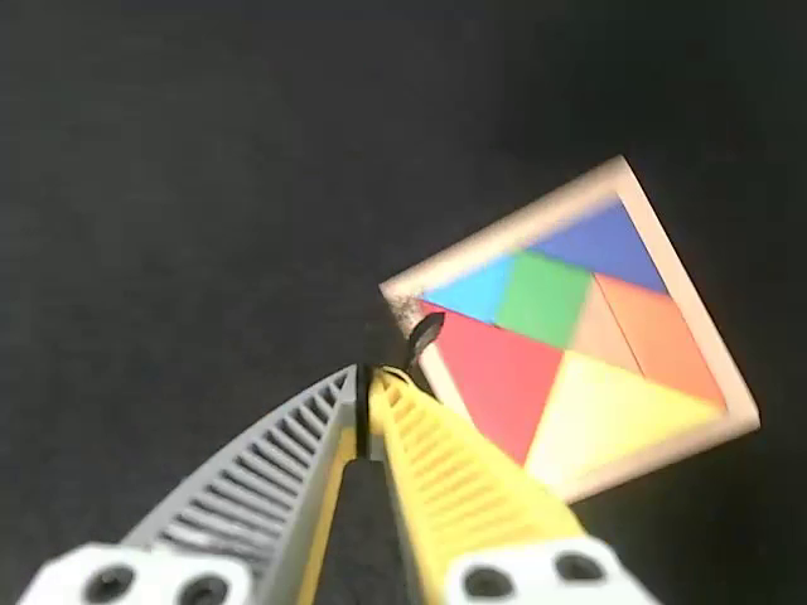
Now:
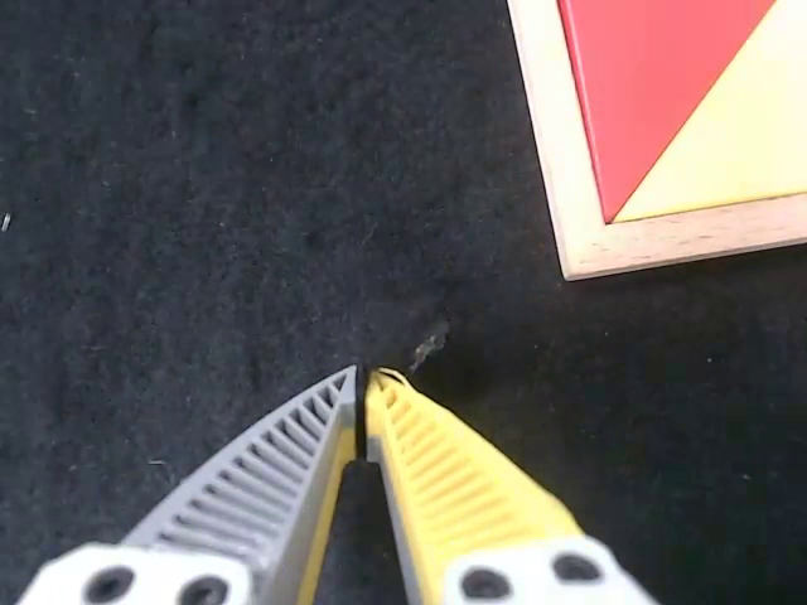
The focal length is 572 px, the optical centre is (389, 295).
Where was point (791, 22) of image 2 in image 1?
[586, 372]
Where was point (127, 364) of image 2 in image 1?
out of view
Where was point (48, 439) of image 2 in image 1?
out of view
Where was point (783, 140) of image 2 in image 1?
[594, 440]
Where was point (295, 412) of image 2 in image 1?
on the gripper
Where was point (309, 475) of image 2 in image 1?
on the gripper
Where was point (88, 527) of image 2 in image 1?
out of view
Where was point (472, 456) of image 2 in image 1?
on the gripper
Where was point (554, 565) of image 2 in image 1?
on the gripper
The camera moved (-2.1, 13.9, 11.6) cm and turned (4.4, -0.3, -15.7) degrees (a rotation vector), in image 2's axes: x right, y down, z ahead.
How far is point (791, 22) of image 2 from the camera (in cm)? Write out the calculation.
Same point in image 1: (586, 372)
Lens distortion: small
With the camera's turn undone = (586, 372) rotated by (-4.4, 0.3, 15.7) degrees = (558, 469)
Shift in y = 469 − 22 = 447 px
Pixels from centre = 469 − 295 = 174 px
Depth = (focal length × move down − pixels from centre × move ahead) ÷ shift = (572 × 13.9 − 174 × 11.6) ÷ 447 = (7950.8 − 2018.4) ÷ 447 = 5932.4 ÷ 447 = 13.3 cm
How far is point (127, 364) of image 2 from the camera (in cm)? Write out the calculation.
Same point in image 1: out of view, so can't triangulate
Depth ≈ 14.2 cm
